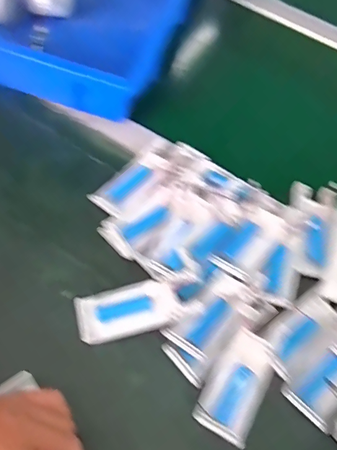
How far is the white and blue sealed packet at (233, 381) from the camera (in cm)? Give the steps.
Endpoints: (255, 335), (215, 433)
True size ≈ 9.0 cm
Size in pixels = √((255 − 215)² + (433 − 335)²) = 106 px
Focal length ≈ 400 px
Depth = focal length × true size / size in pixels = 400 × 9.0 / 106 = 34.0 cm
